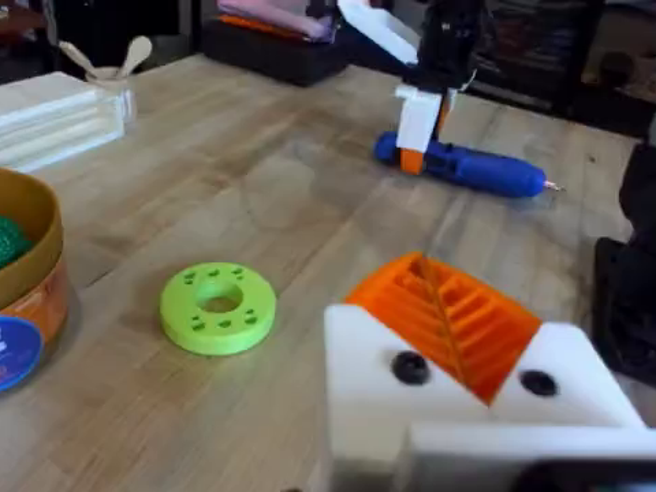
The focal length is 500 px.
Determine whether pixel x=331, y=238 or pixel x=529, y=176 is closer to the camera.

Pixel x=331, y=238 is closer.

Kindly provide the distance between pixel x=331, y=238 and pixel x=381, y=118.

About 35.8 cm.

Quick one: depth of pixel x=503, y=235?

Somewhere near 55.0 cm.

